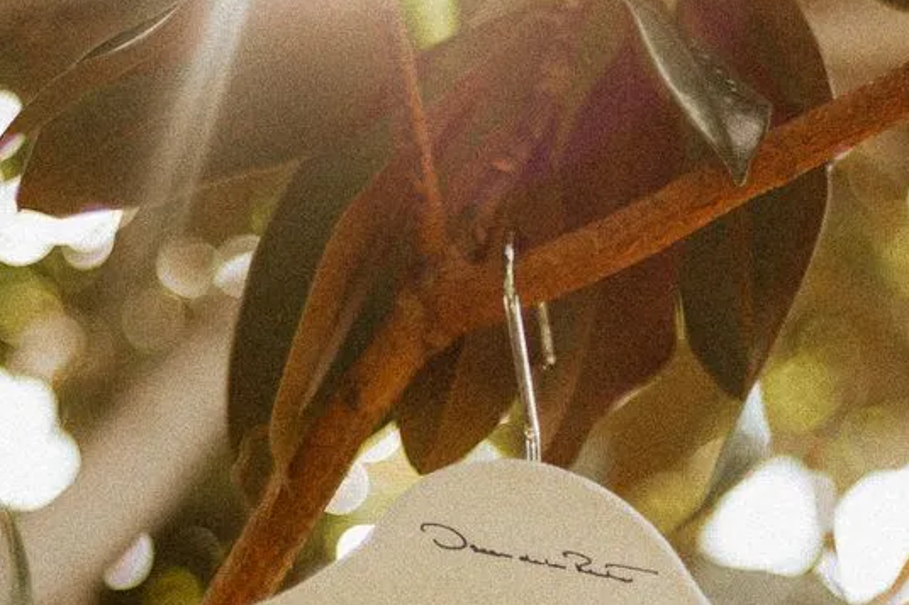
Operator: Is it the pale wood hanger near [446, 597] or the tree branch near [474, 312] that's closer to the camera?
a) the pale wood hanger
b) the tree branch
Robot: a)
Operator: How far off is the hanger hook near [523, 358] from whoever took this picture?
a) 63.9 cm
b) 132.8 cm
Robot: a)
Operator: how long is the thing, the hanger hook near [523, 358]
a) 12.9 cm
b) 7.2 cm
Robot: b)
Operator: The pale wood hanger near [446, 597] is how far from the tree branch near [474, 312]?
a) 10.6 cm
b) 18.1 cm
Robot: b)
